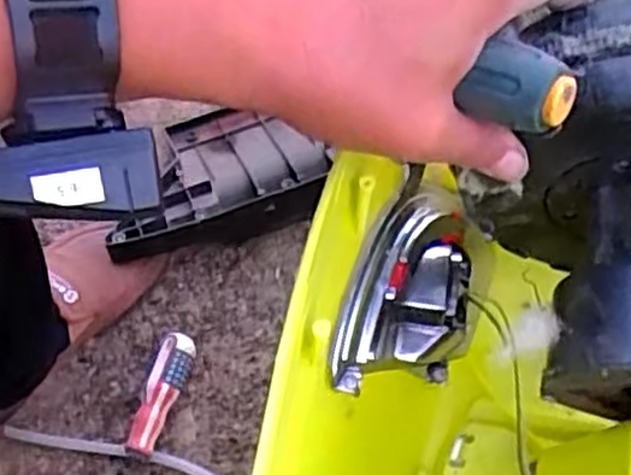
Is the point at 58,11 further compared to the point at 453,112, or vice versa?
the point at 453,112

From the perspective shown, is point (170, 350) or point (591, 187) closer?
point (591, 187)

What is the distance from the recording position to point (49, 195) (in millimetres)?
292

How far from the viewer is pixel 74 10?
274 millimetres

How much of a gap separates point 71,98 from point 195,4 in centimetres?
5.6

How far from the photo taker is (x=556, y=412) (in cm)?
50.4

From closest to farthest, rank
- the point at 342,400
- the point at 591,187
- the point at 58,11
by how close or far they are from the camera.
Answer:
the point at 58,11 → the point at 591,187 → the point at 342,400

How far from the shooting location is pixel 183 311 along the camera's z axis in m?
0.776

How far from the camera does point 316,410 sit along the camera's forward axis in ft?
1.334

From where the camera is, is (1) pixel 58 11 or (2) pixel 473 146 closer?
(1) pixel 58 11

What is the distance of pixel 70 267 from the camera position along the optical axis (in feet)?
2.420

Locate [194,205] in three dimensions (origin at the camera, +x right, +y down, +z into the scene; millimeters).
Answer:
(-116, -31, 778)

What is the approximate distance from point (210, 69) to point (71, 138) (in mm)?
56

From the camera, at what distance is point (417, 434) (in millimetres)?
495

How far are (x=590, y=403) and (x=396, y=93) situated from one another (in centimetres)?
16.7

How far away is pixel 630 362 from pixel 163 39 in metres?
0.211

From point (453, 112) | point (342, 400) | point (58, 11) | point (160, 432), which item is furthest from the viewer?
point (160, 432)

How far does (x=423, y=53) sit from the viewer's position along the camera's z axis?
30.3cm

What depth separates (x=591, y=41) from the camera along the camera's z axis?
1.080 feet

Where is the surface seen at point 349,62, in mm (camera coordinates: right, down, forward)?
(12, -63, 296)

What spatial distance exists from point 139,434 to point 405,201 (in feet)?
1.205

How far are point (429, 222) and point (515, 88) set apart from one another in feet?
0.529

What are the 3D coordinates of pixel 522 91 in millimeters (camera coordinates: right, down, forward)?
(77, -55, 315)
